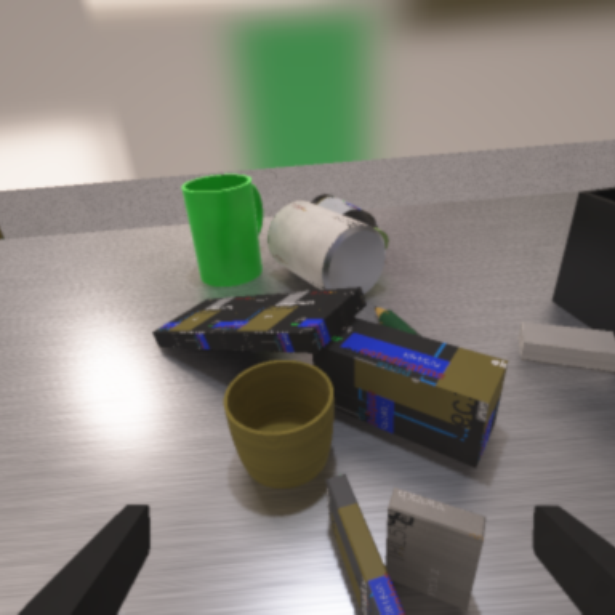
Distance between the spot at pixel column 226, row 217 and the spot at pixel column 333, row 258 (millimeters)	121
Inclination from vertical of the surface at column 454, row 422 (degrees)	0
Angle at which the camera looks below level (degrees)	30
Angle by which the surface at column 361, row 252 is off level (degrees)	90
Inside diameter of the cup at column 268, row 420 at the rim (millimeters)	57
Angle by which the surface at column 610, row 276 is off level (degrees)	90
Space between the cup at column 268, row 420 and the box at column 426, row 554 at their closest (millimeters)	54
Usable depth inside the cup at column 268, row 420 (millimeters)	43
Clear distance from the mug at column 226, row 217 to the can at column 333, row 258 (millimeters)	13
